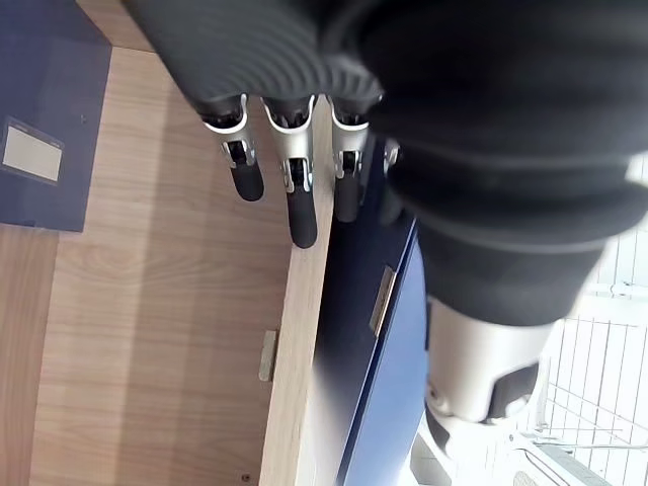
<question>Would the spot at [405, 159] be farther from the viewpoint than the spot at [213, 440]?</question>
<answer>No</answer>
<question>Can you see the pale label?</question>
<answer>Yes</answer>
